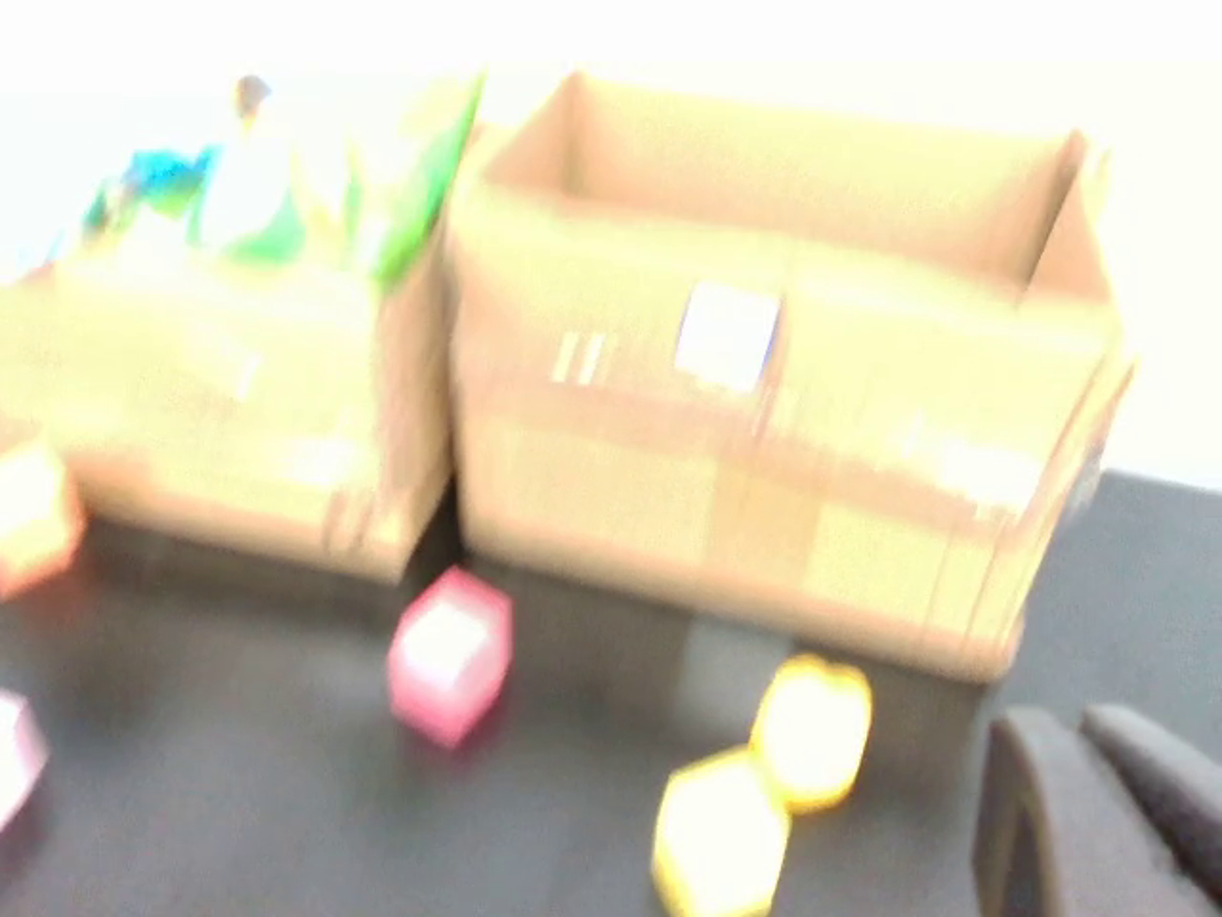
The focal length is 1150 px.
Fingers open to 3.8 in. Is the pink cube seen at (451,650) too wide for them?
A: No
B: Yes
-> A
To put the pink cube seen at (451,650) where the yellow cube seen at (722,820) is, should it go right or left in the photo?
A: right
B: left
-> A
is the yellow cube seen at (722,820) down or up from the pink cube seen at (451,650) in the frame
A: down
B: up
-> A
